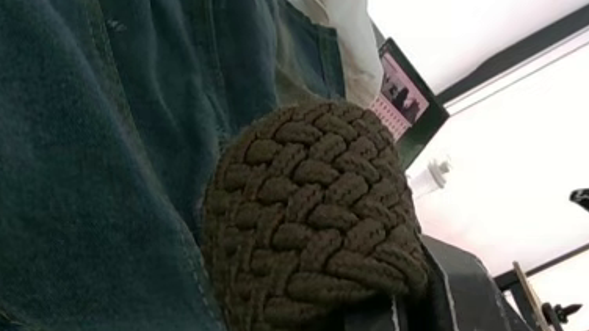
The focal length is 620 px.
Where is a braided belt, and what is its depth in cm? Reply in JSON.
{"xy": [312, 220], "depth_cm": 7.6}
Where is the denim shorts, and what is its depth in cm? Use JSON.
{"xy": [8, 171], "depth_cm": 14.5}
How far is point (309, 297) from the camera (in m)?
0.071
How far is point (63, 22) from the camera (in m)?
0.193
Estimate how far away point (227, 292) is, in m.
0.080
